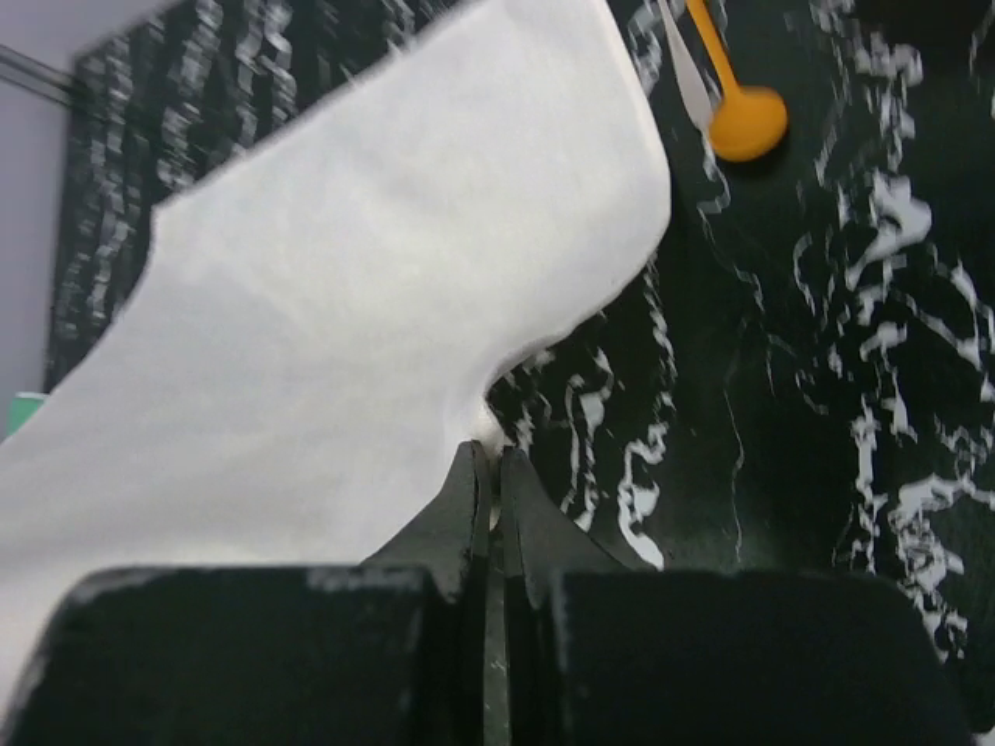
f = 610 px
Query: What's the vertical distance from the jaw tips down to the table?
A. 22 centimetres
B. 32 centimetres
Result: A
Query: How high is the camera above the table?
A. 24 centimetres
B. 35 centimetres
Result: B
